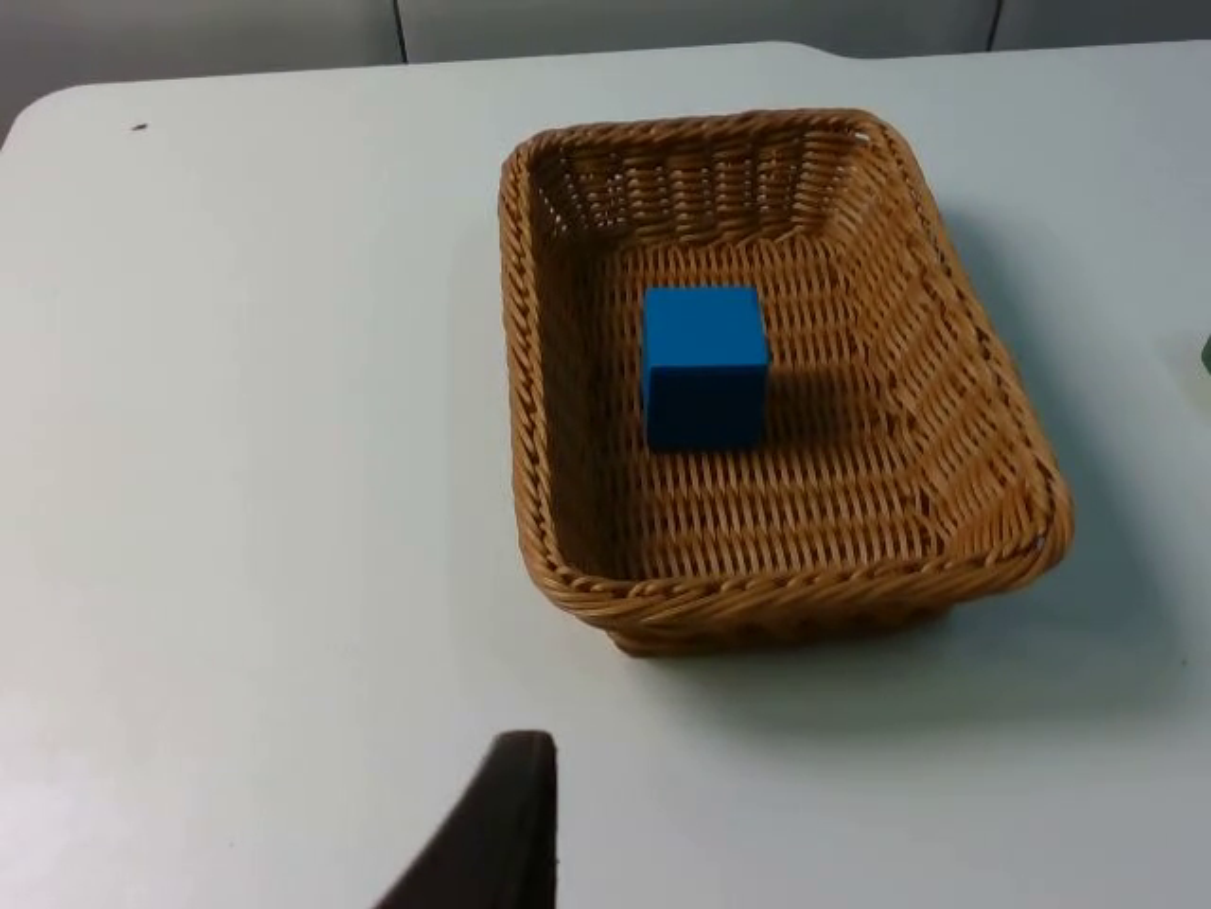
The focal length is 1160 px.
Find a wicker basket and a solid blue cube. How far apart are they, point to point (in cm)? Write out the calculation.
Wicker basket: at (901, 493), depth ≈ 49.8 cm
Solid blue cube: at (704, 332), depth ≈ 48.7 cm
Offset in the image plane ≈ 10.9 cm
Depth offset = 49.8 - 48.7 = 1.1 cm
Total distance = √(offset in the image plane² + depth offset²) = √(10.9² + 1.1²) = 11.0 cm
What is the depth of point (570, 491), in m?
0.464
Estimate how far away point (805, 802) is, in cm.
41.9
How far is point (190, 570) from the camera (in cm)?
49.3
